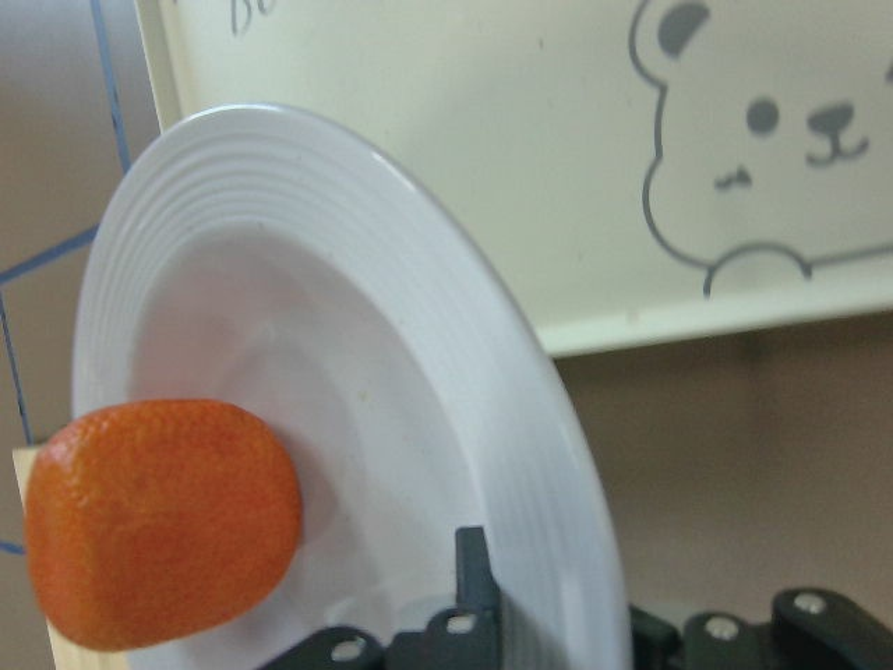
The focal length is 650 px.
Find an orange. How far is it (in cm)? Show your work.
Position in the image: (162, 503)
Edge pixels: (140, 402), (183, 636)
Size in pixels = √((183 − 140)² + (636 − 402)²) = 238 px
True size ≈ 6.7 cm
Distance from the camera = focal length × true size / size in pixels = 650 × 6.7 / 238 = 18.3 cm
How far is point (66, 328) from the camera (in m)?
0.50
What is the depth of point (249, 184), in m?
0.14
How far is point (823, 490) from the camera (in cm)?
20.2
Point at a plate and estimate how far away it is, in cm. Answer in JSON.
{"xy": [274, 272], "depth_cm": 16.3}
